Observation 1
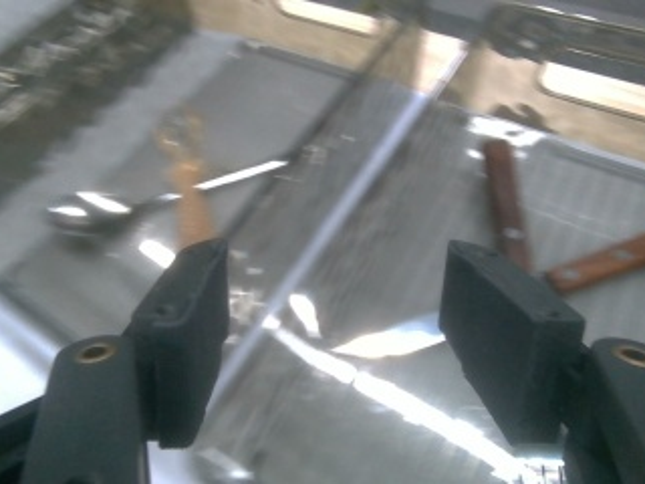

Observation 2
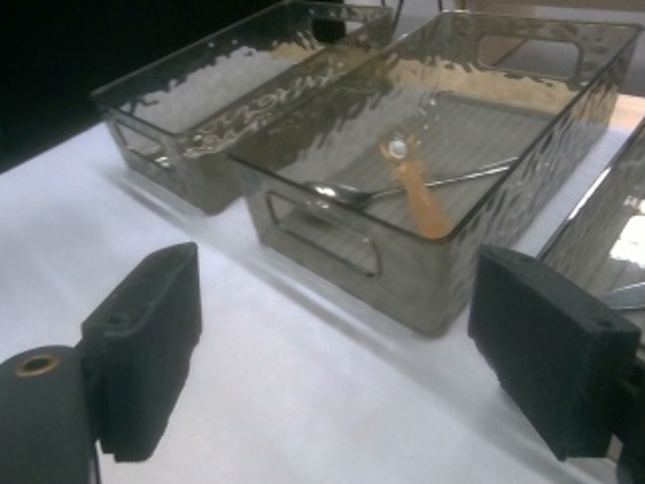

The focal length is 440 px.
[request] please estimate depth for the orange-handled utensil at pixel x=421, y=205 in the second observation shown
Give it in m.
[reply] approximately 0.307 meters
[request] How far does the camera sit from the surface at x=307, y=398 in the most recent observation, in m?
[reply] approximately 0.229 meters
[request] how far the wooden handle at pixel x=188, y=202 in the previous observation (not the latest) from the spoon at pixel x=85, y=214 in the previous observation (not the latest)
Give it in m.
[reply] approximately 0.059 meters
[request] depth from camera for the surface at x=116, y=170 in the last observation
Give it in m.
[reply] approximately 0.429 meters
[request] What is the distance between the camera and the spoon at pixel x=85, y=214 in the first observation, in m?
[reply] approximately 0.246 meters
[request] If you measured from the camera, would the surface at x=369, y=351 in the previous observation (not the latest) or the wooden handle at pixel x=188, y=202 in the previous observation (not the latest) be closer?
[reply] the surface at x=369, y=351 in the previous observation (not the latest)
